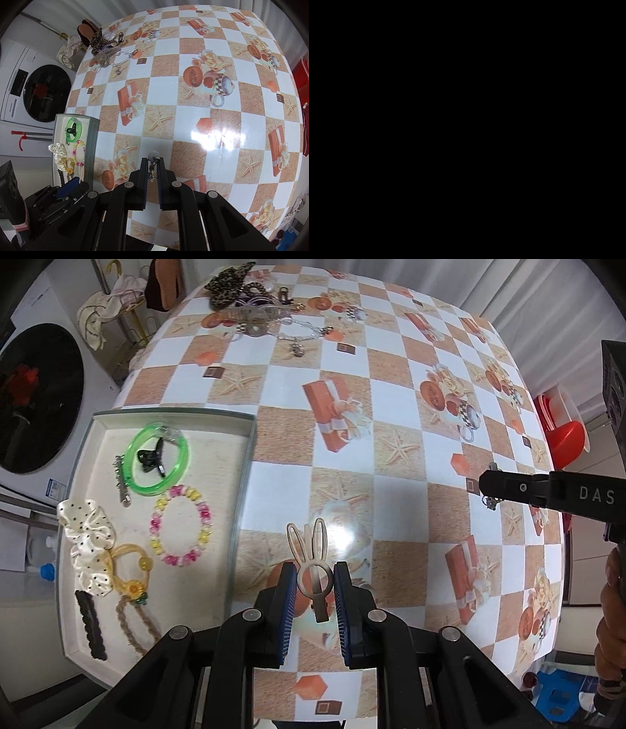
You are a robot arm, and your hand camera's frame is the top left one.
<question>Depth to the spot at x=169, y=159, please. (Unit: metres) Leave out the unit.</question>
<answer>0.213</answer>
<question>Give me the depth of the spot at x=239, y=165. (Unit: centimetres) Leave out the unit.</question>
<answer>16.5</answer>
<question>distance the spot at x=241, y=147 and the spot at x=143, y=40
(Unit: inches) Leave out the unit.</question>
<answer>14.3</answer>
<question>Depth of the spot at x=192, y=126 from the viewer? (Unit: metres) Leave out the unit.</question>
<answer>0.205</answer>
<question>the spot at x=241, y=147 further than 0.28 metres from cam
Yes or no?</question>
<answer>No.</answer>
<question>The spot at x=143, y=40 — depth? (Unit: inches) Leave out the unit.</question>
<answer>10.7</answer>
